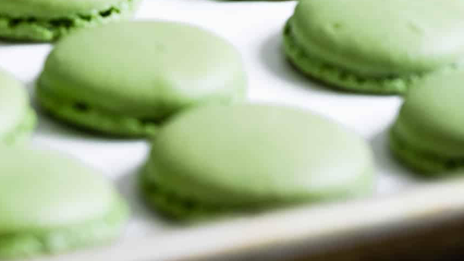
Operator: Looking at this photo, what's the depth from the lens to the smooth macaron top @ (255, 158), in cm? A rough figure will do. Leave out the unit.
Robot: 38
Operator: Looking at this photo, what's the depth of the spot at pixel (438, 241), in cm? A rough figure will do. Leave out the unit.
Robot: 35
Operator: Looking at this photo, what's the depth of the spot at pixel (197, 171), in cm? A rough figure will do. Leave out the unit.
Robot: 38
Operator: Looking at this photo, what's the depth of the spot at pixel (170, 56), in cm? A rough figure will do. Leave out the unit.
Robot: 43
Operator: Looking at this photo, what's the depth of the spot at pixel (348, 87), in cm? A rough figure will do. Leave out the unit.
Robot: 44
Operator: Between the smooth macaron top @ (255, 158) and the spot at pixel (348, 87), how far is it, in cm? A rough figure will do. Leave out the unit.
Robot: 6
